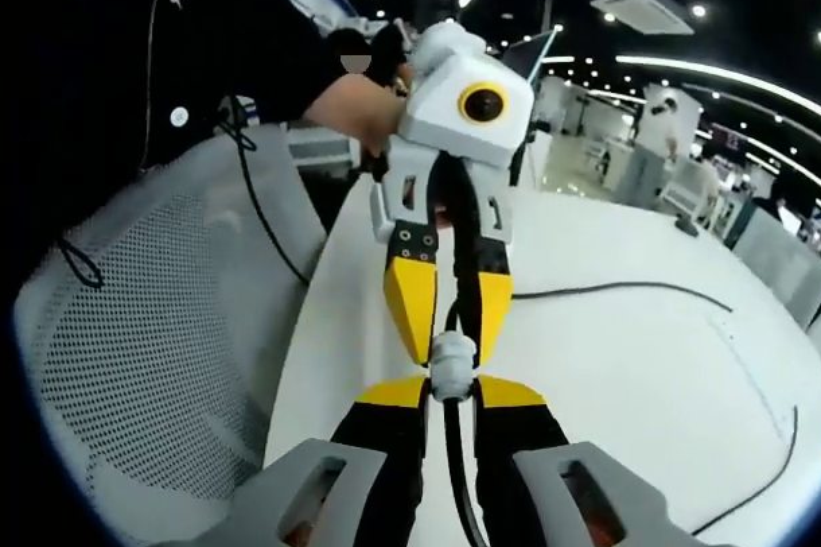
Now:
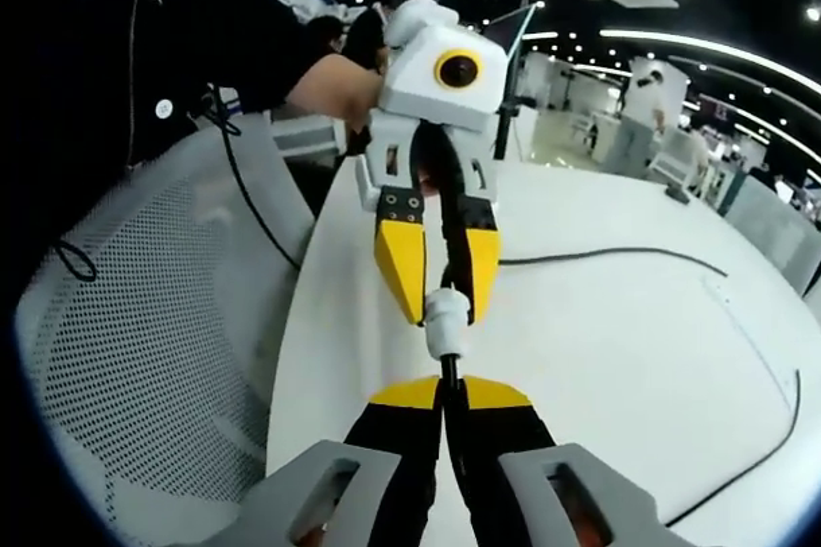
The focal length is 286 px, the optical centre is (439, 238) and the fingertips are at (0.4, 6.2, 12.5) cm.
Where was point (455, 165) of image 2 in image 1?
[472, 201]
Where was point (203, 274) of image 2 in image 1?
[209, 281]
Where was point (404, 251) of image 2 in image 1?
[415, 292]
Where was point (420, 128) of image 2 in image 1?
[439, 160]
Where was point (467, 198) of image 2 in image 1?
[482, 239]
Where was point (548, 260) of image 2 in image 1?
[558, 294]
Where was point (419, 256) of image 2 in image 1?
[429, 298]
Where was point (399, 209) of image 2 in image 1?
[412, 246]
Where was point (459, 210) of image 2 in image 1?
[474, 252]
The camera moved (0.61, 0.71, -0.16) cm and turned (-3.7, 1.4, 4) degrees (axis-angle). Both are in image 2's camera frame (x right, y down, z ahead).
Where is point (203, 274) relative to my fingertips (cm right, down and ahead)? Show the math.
In image 1: (209, 281)
Lens distortion: too large to triangulate
Estimated depth ≈ 16.1 cm
Right of the camera ≈ -17.9 cm
Down from the camera ≈ 2.7 cm
From the fingertips = (right, down, depth) - fingertips = (-17.9, 2.7, 16.1) - (0.4, 6.2, 12.5) = (-18.3, -3.5, 3.6) cm
Between the fingers? no
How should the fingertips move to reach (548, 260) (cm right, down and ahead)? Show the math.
In image 1: (558, 294)
Lens distortion: small
Corrected for the turn = (558, 294) rotated by (3.7, -1.4, -4) degrees = (552, 267)
Parallax in y = 267 - 260 = 7 px, too small to triangulate
Estimated depth ≈ 33.0 cm
Right of the camera ≈ 13.4 cm
Down from the camera ≈ 2.8 cm
From the fingertips = (right, down, depth) - fingertips = (13.4, 2.8, 33.0) - (0.4, 6.2, 12.5) = (13.0, -3.4, 20.5) cm
Between the fingers? no
